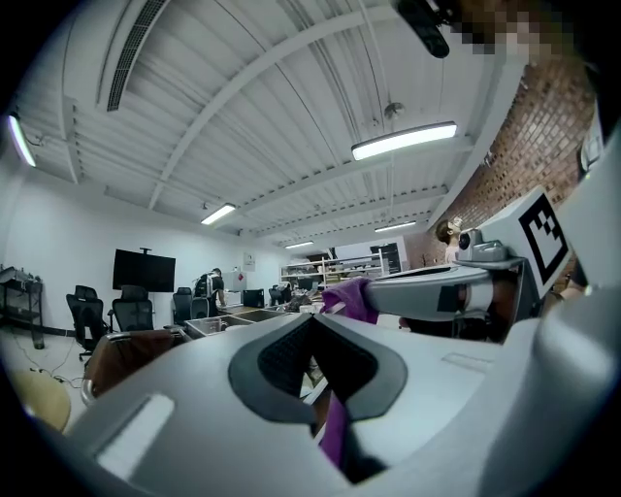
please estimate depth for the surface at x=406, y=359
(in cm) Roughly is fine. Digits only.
5
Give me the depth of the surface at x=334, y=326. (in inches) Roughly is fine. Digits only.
3
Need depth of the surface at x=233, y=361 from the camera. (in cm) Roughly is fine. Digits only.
5
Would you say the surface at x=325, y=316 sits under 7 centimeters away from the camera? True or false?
False.
